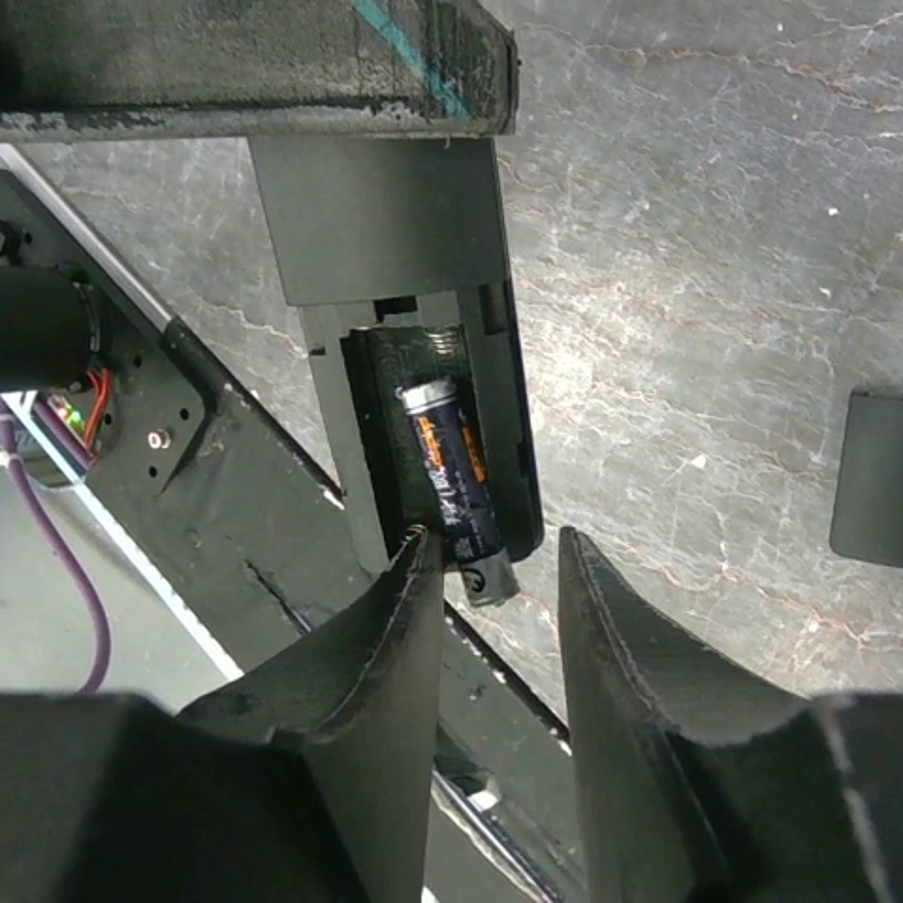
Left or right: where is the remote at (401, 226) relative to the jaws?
In the photo, the remote at (401, 226) is found to the left of the gripper.

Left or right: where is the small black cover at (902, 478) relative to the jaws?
In the photo, the small black cover at (902, 478) is found to the right of the gripper.

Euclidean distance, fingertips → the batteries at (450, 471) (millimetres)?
Measured from the fingertips, the batteries at (450, 471) is 17 mm away.

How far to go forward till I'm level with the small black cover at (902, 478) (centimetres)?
The approach-axis offset between the TCP and the small black cover at (902, 478) is 8.1 cm.

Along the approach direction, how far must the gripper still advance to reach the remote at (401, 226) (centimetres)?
To be level with the remote at (401, 226), the gripper must still advance 2.6 cm.

